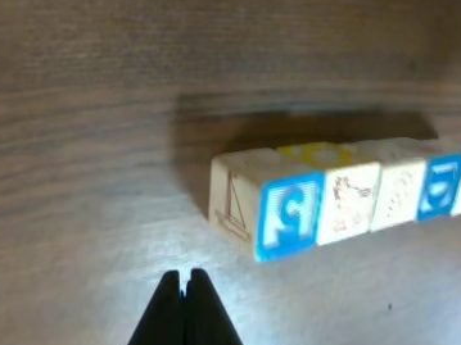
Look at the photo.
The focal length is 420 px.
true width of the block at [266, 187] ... 40 millimetres.
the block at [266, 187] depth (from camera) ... 137 millimetres.
